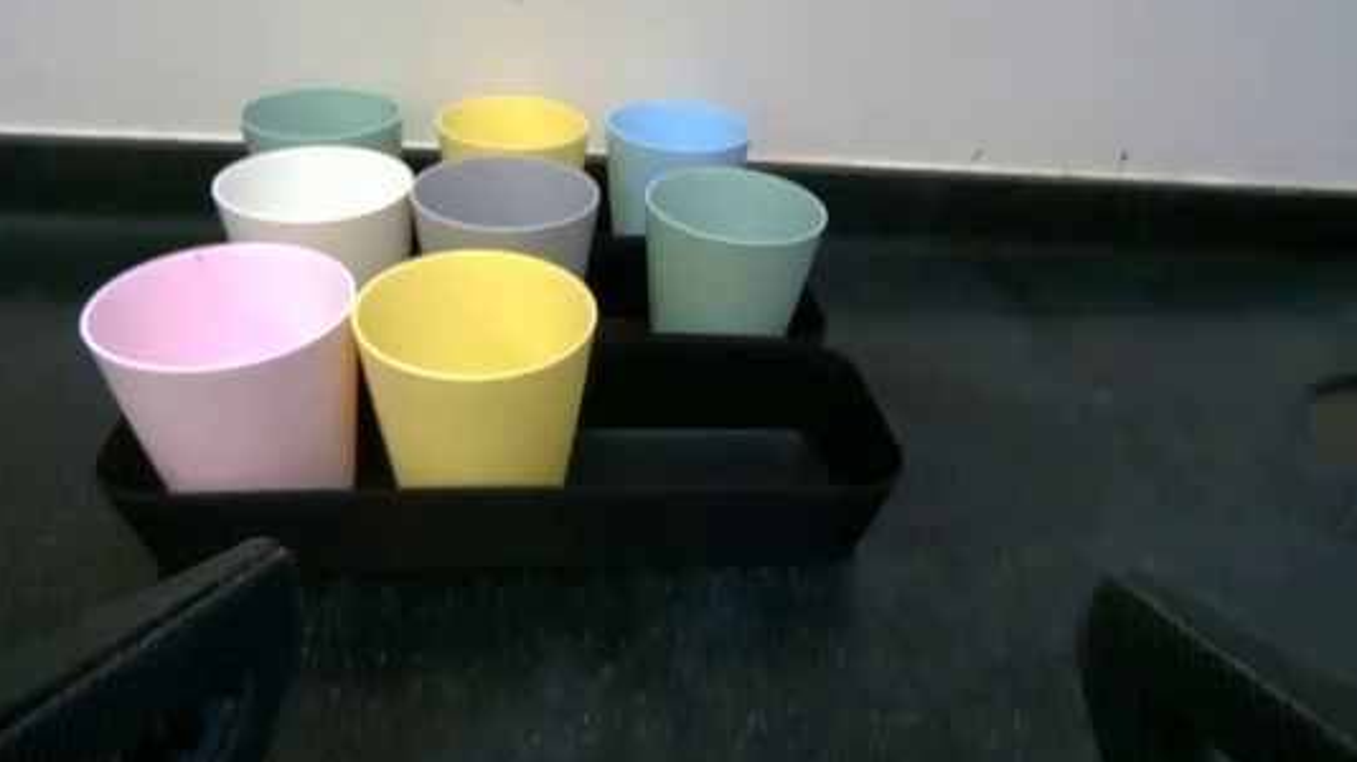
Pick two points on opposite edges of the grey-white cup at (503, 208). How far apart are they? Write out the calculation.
Real size ≈ 7.5 cm
Opposite edges: (412, 195), (593, 222)
Size in the image = √((593 − 412)² + (222 − 195)²) = 183 px
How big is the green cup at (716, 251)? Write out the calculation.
Real size ≈ 6.6 cm
Opposite edges: (649, 251), (814, 251)
Size in the image = 814 − 649 = 165 px
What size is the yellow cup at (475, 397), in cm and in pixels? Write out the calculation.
Real size ≈ 7.9 cm
Opposite edges: (472, 250), (477, 483)
Size in the image = √((477 − 472)² + (483 − 250)²) = 233 px
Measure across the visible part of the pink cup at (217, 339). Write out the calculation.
Real size ≈ 7.9 cm
Opposite edges: (217, 245), (217, 488)
Size in the image = 488 − 245 = 243 px
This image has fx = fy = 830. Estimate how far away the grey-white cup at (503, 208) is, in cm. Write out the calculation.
Depth = focal length × real size ÷ size in the image = 830 × 7.5 ÷ 183 = 34.0 cm
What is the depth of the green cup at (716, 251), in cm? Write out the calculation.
Depth = focal length × real size ÷ size in the image = 830 × 6.6 ÷ 165 = 33.2 cm
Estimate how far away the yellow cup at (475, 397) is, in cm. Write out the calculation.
Depth = focal length × real size ÷ size in the image = 830 × 7.9 ÷ 233 = 28.1 cm
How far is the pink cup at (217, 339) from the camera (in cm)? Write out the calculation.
Depth = focal length × real size ÷ size in the image = 830 × 7.9 ÷ 243 = 27.0 cm
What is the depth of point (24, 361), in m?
0.360
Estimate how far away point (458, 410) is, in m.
0.234
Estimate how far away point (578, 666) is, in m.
0.254
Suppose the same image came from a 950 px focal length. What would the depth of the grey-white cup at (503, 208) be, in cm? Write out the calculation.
Depth = focal length × real size ÷ size in the image = 950 × 7.5 ÷ 183 = 38.9 cm
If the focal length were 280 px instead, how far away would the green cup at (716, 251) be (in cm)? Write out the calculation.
Depth = focal length × real size ÷ size in the image = 280 × 6.6 ÷ 165 = 11.2 cm
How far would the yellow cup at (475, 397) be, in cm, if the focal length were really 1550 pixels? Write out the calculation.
Depth = focal length × real size ÷ size in the image = 1550 × 7.9 ÷ 233 = 52.6 cm
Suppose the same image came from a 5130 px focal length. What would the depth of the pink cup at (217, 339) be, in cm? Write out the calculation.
Depth = focal length × real size ÷ size in the image = 5130 × 7.9 ÷ 243 = 166.8 cm
